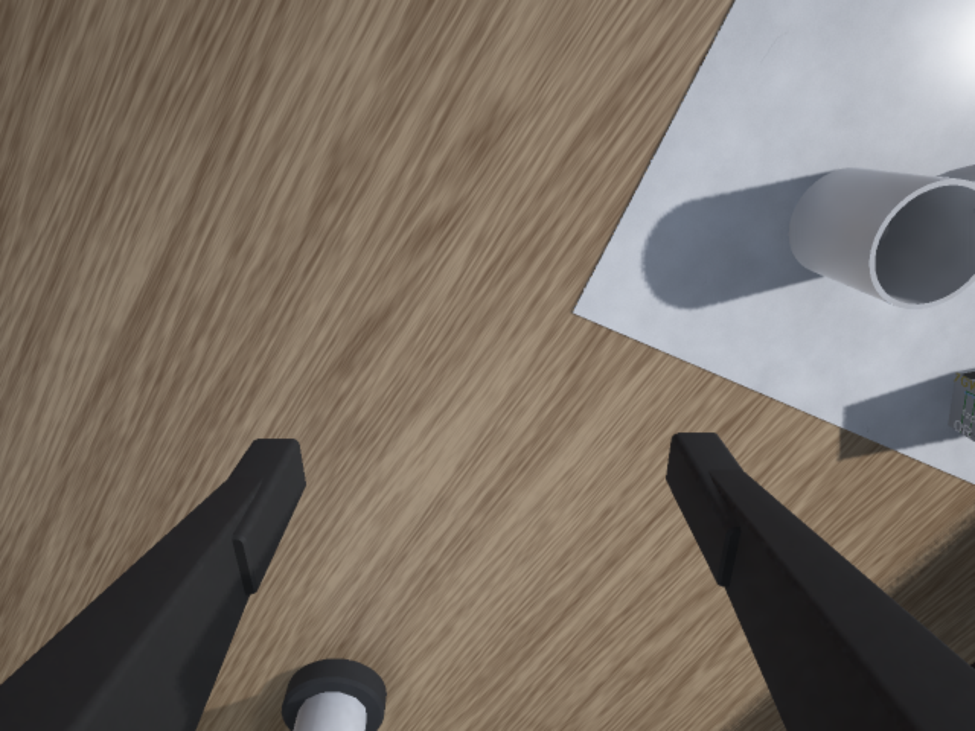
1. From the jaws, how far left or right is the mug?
right 26.9 cm
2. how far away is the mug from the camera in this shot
36.2 cm
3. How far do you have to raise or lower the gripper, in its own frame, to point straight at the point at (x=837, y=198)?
up 1.6 cm
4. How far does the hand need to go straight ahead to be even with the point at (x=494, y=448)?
27.3 cm
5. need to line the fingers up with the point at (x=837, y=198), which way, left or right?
right
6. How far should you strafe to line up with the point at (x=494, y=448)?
right 0.8 cm
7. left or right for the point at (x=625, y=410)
right
